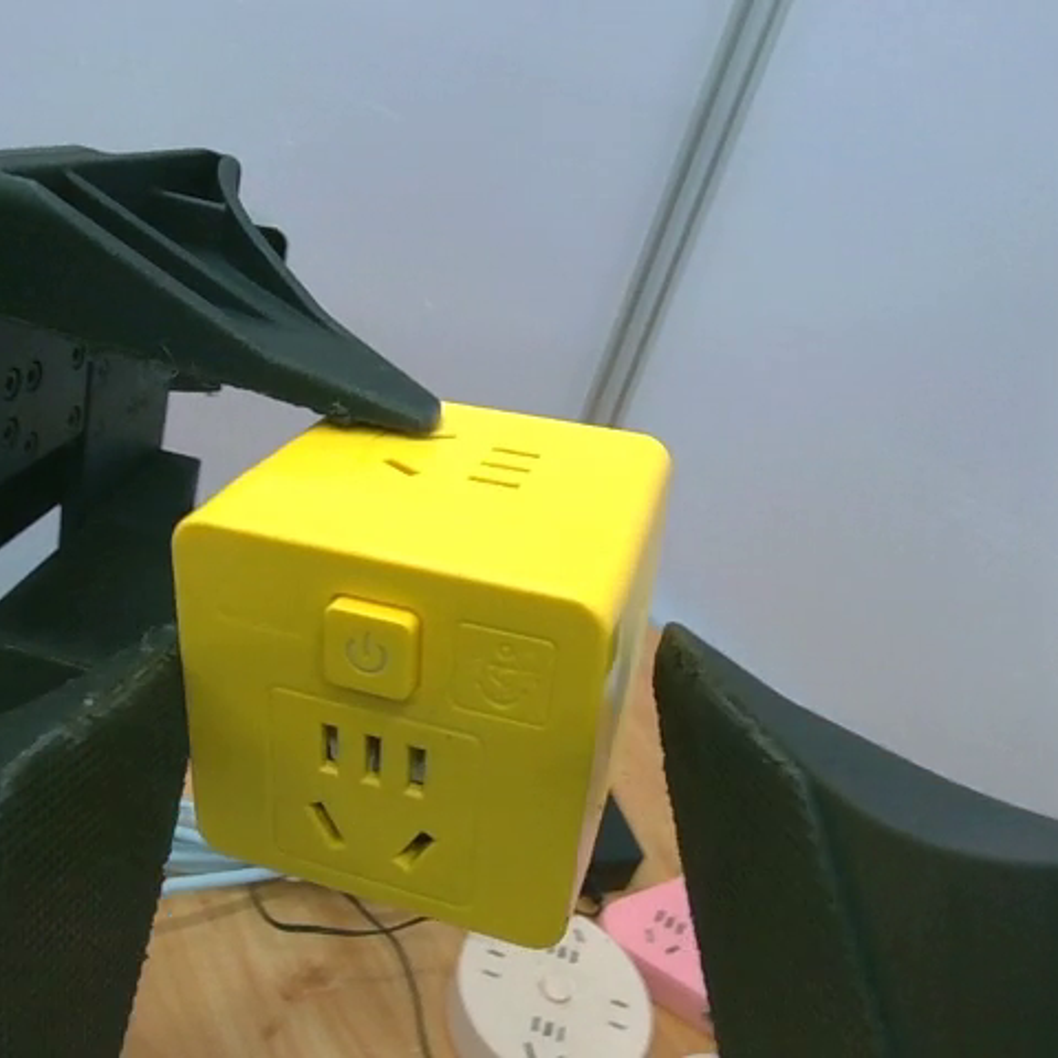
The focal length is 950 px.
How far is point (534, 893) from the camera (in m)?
0.128
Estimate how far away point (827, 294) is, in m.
0.716
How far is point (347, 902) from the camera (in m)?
0.513
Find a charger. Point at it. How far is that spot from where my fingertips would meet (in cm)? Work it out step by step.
Where the fingertips would meet: at (425, 648), depth ~ 14.9 cm
Charger: at (415, 571), depth ~ 11.6 cm
Forward = object depth - fingertip depth = 11.6 - 14.9 = -3.3 cm
Right of the fingertips ~ 0.0 cm
Down from the fingertips ~ -1.4 cm
Total distance = sqrt(forward**2 + right**2 + down**2) = sqrt((-3.3)**2 + 0.0**2 + (-1.4)**2) = 3.6 cm
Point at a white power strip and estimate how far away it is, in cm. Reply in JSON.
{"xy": [545, 1003], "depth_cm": 45.9}
